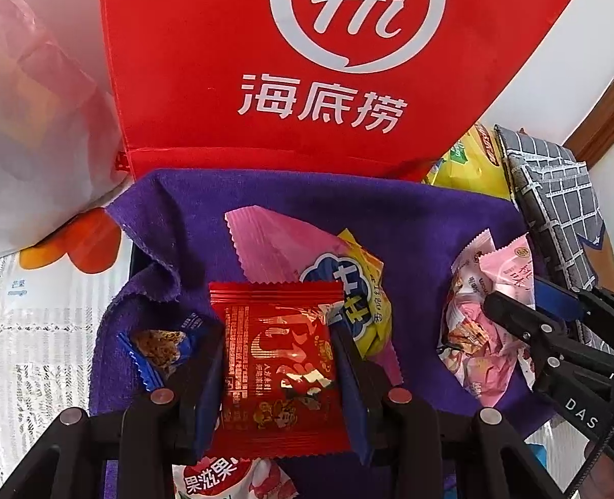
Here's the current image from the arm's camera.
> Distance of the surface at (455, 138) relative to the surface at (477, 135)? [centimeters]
Around 12.8 centimeters, point to point.
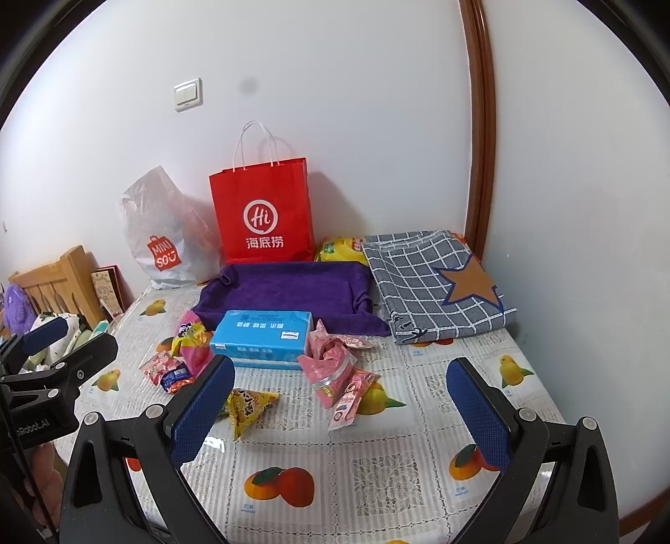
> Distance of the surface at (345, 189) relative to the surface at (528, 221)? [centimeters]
Around 47.5 centimeters, point to point.
